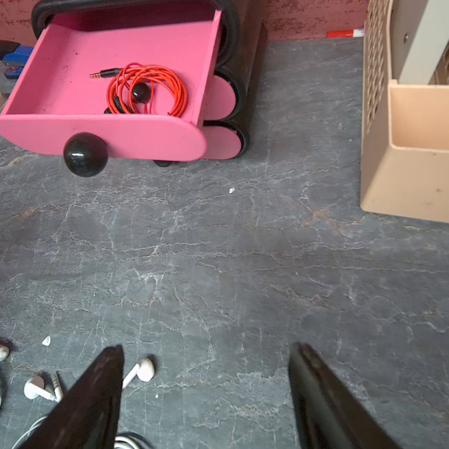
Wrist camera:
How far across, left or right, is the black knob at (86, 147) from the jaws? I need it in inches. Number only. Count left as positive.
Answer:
+3.2
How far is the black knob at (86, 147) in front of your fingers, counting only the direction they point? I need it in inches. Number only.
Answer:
5.1
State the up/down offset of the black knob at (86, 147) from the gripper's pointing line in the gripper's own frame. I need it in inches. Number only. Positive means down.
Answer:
-1.2
